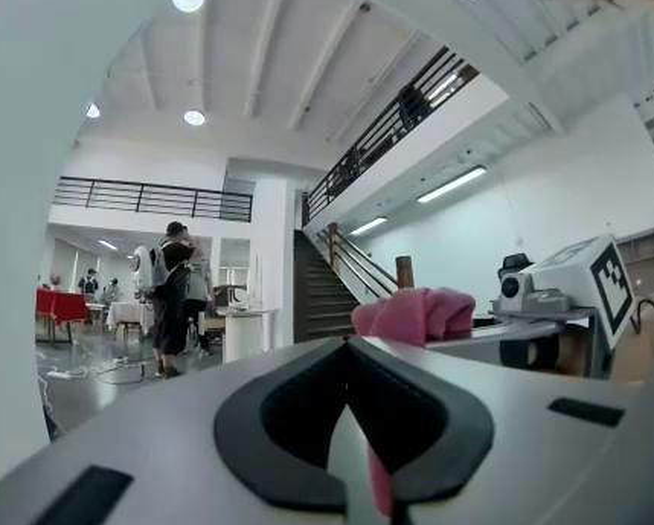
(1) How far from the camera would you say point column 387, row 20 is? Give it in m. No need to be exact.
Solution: 3.00 metres from the camera.
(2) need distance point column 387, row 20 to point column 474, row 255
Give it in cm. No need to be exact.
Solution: It's about 481 centimetres.
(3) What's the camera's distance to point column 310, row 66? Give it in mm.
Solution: Depth: 4273 millimetres.
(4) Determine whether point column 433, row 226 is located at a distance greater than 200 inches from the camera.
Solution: No.
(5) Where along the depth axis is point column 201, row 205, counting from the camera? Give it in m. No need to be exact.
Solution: Around 5.41 metres.
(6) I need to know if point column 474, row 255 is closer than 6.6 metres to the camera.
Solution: Yes.
